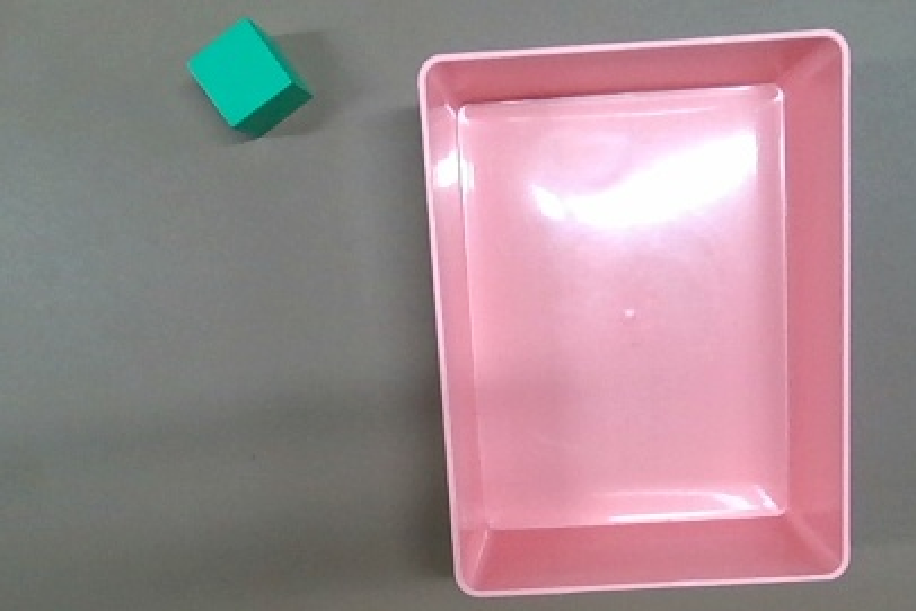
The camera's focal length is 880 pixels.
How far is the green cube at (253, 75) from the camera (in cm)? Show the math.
Actual size ≈ 5.2 cm
Opposite edges: (215, 104), (282, 54)
Size in pixels = sqrt((282 - 215)^2 + (104 - 54)^2) = 84 px
Distance from the camera = focal length * actual size / size in pixels = 880 * 5.2 / 84 = 54.5 cm
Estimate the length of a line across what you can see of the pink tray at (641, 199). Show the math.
Actual size ≈ 32.3 cm
Opposite edges: (632, 46), (663, 584)
Size in pixels = sqrt((663 - 632)^2 + (584 - 46)^2) = 539 px
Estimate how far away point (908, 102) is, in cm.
57.2
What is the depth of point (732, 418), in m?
0.61
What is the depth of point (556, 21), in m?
0.57
